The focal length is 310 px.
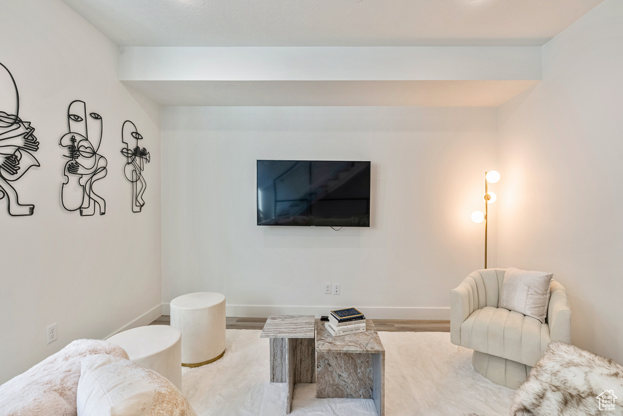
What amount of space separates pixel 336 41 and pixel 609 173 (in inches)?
86.5

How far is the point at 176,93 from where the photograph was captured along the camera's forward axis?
9.91 ft

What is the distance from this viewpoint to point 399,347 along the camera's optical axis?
107 inches

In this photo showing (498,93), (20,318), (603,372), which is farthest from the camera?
(498,93)

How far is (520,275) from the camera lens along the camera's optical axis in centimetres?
240

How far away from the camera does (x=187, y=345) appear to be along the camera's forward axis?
2354mm

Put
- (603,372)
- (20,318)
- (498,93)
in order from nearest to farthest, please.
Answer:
(603,372)
(20,318)
(498,93)

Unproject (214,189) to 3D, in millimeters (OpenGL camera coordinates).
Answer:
(-1078, 206, -3441)

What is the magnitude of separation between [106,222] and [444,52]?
3.21m

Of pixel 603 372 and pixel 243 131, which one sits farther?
pixel 243 131

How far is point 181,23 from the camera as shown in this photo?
2.34 m

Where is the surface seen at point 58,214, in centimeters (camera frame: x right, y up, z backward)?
(-173, -4, -211)

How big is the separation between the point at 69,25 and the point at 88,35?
182 millimetres

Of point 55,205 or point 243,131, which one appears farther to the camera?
point 243,131

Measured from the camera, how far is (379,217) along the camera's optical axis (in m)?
3.40

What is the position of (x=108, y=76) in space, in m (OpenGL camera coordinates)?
(-1.69, 1.09, -2.58)

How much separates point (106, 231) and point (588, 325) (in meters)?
3.77

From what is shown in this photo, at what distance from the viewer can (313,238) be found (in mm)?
3430

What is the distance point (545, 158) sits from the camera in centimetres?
263

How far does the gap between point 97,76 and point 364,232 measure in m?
2.80

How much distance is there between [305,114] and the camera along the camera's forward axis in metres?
3.39

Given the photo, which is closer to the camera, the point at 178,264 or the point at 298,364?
the point at 298,364

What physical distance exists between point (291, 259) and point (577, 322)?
2499 mm
